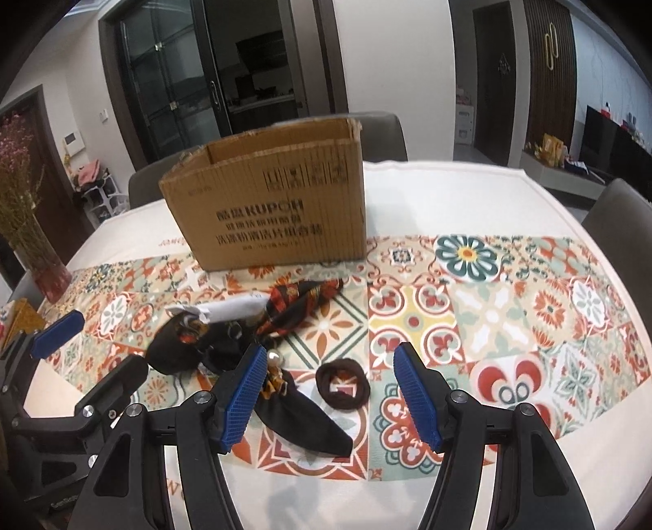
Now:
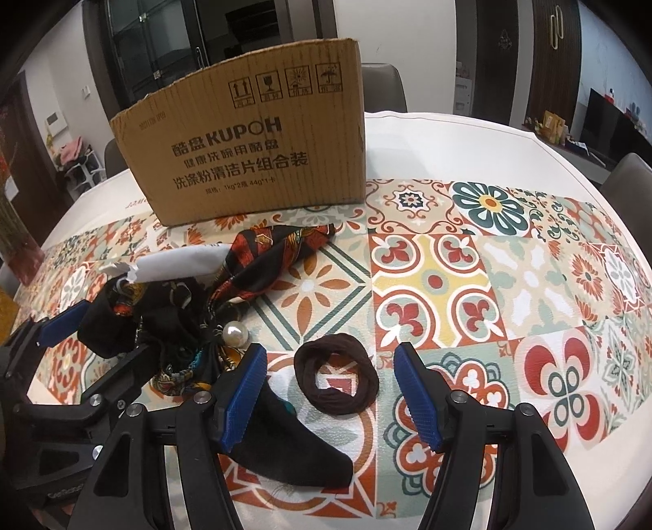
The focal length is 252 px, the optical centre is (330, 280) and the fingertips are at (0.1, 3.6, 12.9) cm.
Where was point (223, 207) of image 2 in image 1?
[256, 260]
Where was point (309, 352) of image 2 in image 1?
[325, 370]
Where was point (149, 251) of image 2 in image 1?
[192, 290]
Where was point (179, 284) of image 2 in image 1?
[234, 323]
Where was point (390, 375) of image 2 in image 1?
[379, 384]
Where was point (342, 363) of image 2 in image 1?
[347, 377]
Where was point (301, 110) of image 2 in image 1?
[318, 195]
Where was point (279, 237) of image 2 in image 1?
[303, 290]
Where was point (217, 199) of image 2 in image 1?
[251, 254]
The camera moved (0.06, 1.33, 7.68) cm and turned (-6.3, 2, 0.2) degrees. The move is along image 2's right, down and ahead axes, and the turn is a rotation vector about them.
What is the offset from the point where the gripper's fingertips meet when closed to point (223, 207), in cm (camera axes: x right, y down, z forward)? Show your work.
Match in image 1: (256, 260)
Lens distortion: too large to triangulate
Estimated depth ≈ 22.5 cm
Right of the camera ≈ -10.5 cm
Down from the camera ≈ -7.2 cm
From the fingertips = (right, down, depth) − fingertips = (-10.5, -7.2, 22.5) − (0.1, 3.6, 12.9) = (-10.6, -10.8, 9.6) cm
Between the fingers? no
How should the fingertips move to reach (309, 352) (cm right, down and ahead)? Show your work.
Match in image 1: (325, 370)
Lens distortion: too large to triangulate
Estimated depth ≈ 13.7 cm
Right of the camera = (x − centre x) × depth / focal length = (309 − 330) × 13.7 / 252 = -1.1 cm
Down from the camera = (y − centre y) × depth / focal length = (352 − 280) × 13.7 / 252 = 3.9 cm
From the fingertips = (right, down, depth) − fingertips = (-1.1, 3.9, 13.7) − (0.1, 3.6, 12.9) = (-1.2, 0.3, 0.8) cm
Between the fingers? maybe
